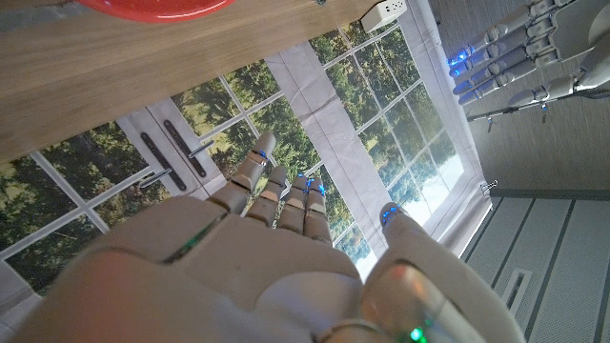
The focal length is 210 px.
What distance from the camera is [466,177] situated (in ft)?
2.952

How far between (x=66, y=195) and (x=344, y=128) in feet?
1.985

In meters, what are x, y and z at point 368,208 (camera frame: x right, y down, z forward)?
(0.185, 0.083, 0.663)

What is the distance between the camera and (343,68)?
64.0 cm

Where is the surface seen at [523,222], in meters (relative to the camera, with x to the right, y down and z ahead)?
(1.526, 0.285, 1.517)

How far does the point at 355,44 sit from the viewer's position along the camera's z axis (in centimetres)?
66.6

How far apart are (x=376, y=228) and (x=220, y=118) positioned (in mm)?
531

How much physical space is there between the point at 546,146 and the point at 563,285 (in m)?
0.981

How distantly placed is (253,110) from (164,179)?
0.234 meters

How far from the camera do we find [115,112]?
0.368 m

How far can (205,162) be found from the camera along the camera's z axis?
18.08 inches

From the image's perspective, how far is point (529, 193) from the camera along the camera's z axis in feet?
5.905

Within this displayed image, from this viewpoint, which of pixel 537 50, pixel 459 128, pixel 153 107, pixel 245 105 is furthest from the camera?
pixel 459 128

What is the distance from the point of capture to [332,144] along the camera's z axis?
1.999 feet

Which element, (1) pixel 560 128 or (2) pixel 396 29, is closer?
(2) pixel 396 29

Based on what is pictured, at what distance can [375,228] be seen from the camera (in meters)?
0.673

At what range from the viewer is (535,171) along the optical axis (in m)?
1.720

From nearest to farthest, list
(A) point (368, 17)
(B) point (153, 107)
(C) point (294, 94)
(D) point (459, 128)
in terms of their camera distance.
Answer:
1. (B) point (153, 107)
2. (C) point (294, 94)
3. (A) point (368, 17)
4. (D) point (459, 128)

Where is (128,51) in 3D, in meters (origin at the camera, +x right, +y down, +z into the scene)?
(-0.216, -0.140, 0.255)

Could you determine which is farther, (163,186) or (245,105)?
(245,105)

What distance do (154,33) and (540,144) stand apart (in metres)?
2.332

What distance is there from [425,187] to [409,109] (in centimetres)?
26.9
